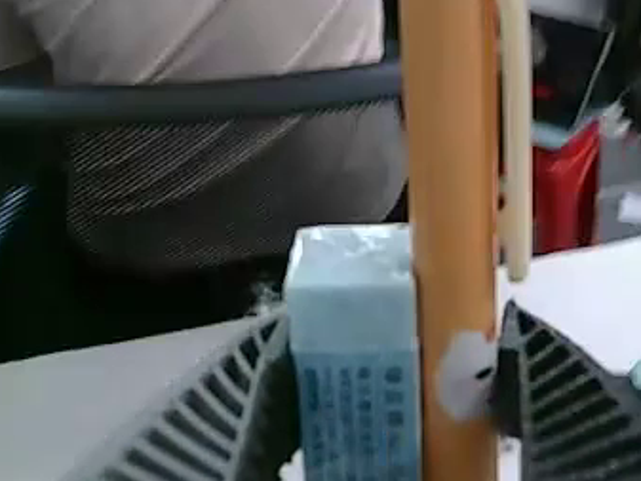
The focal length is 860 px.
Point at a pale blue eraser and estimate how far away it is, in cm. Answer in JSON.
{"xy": [350, 289], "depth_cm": 10.9}
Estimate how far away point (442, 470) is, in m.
0.117
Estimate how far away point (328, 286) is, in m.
0.110
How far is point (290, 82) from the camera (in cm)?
51.2
